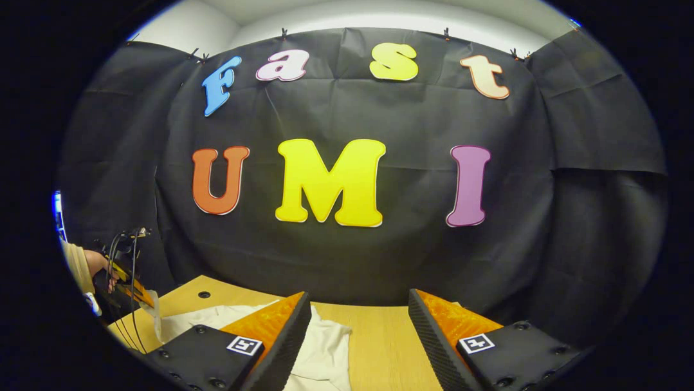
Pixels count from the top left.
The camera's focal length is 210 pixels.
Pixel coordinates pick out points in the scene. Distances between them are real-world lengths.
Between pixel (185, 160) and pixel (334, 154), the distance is 23 inches.
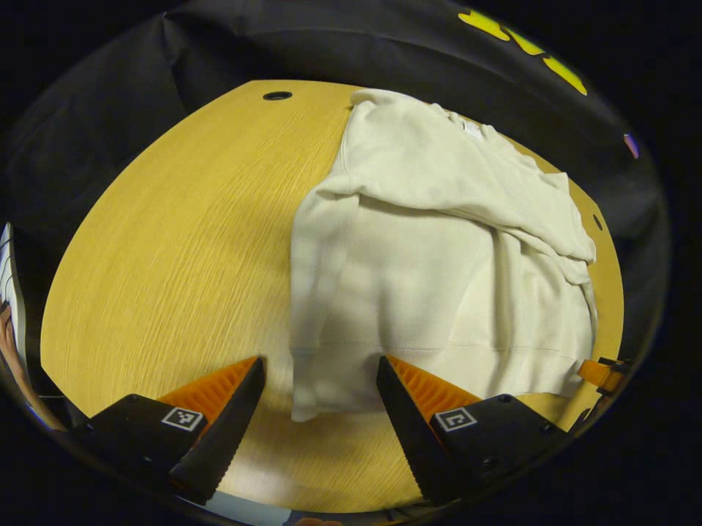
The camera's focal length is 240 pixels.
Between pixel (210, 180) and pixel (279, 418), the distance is 11 inches.
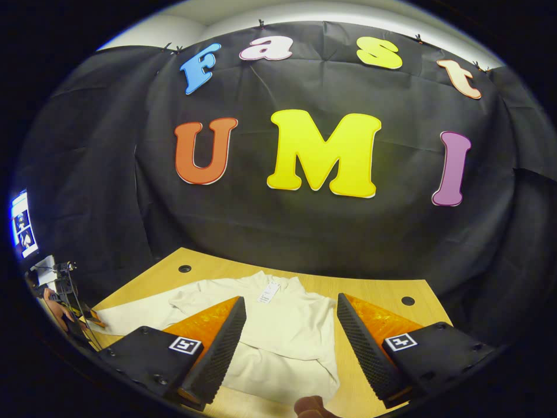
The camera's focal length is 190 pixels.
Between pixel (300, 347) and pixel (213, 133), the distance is 37 inches.
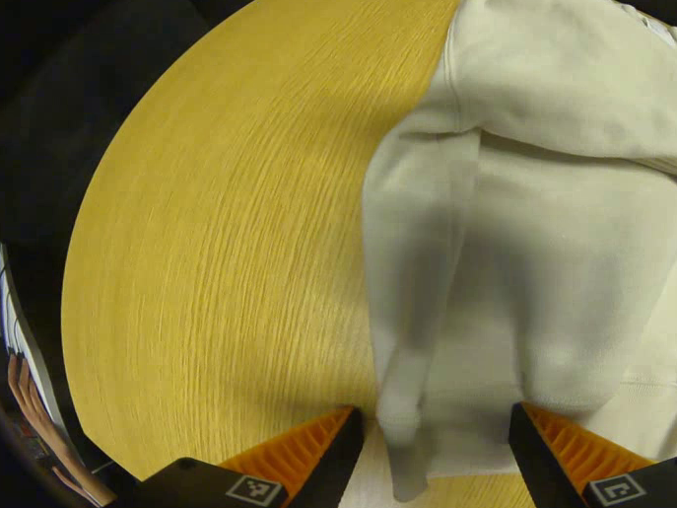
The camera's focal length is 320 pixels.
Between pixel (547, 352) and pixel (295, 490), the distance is 5 inches.
